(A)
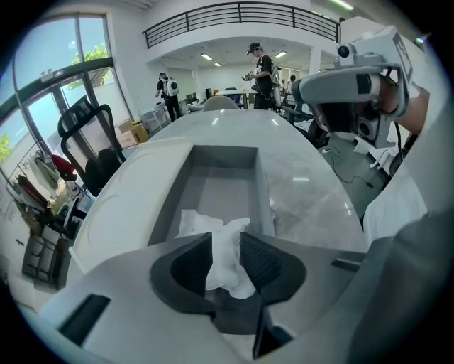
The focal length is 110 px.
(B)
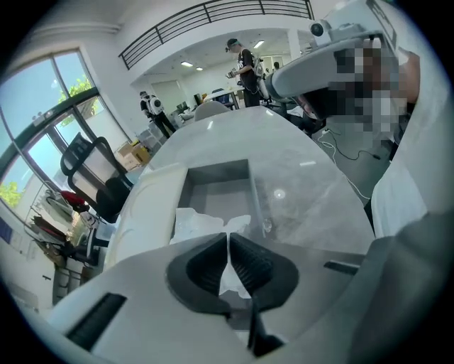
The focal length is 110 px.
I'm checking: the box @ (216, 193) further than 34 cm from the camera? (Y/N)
N
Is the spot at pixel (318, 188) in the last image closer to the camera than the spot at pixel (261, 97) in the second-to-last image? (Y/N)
Y
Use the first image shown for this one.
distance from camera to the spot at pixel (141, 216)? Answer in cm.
9.4 cm
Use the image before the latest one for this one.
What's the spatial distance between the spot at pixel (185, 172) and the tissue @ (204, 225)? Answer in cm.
10.0 cm
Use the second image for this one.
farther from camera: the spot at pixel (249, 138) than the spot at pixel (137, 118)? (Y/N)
N
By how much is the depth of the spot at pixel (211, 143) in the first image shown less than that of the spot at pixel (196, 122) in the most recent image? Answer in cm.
35.1 cm
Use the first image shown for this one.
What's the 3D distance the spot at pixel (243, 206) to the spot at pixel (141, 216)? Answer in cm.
14.1 cm
